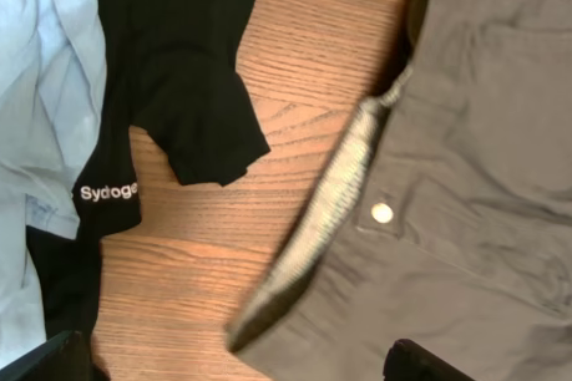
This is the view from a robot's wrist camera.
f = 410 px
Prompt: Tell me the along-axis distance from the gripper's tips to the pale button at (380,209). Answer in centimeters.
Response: 24cm more.

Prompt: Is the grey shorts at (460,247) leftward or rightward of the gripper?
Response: My answer: right.

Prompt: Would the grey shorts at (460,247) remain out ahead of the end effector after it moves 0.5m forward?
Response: no

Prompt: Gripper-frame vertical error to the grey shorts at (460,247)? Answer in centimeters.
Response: The TCP, moving up or down in the tool frame to center on the grey shorts at (460,247), needs to go 12cm down.

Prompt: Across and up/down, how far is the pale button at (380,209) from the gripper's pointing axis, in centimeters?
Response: The gripper should go 12cm to the right and 8cm down.

